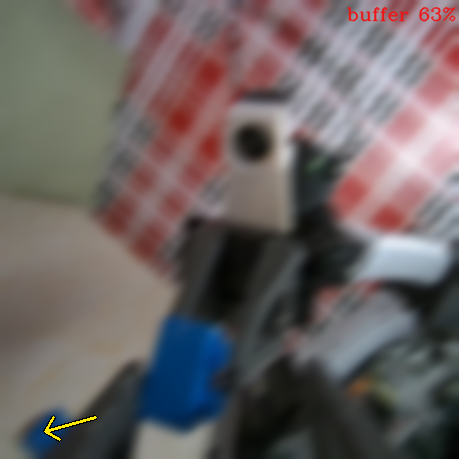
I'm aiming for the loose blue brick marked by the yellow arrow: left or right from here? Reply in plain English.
Relative to the end effector, the loose blue brick marked by the yellow arrow falls on the left.
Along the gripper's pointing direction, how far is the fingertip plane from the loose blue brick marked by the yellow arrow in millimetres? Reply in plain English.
The gripper's remaining advance to be level with the loose blue brick marked by the yellow arrow is 79mm.
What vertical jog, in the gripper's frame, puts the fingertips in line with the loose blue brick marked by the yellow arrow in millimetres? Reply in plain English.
In the wrist view, the vertical jog that puts the tool tip in line with the loose blue brick marked by the yellow arrow is 194mm down.
